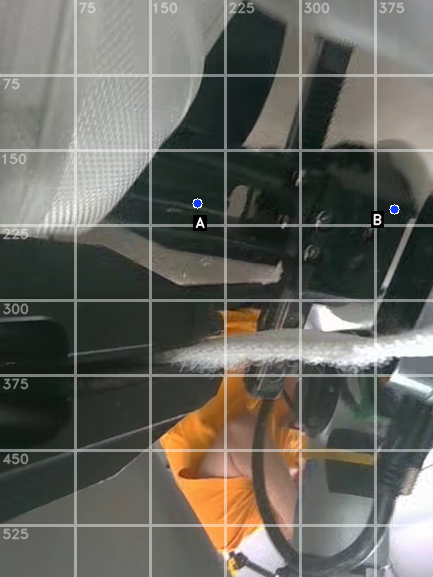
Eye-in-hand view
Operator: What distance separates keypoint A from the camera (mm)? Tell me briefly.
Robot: 133 millimeters.
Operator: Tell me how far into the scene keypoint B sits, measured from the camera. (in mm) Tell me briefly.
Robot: Roughly 127 millimeters.
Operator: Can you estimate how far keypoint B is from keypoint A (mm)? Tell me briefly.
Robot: That's roughly 55 millimeters.
